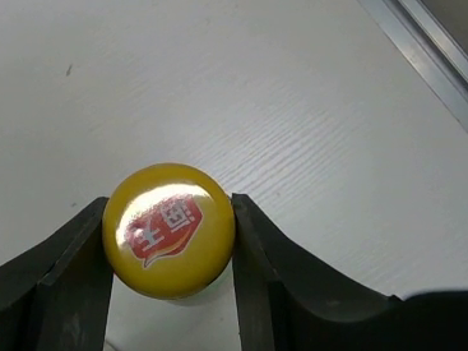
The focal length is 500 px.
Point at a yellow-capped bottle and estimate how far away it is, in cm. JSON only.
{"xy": [168, 224], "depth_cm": 11.9}
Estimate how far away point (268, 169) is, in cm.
31.4
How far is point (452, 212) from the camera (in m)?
0.300
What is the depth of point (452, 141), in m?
0.310
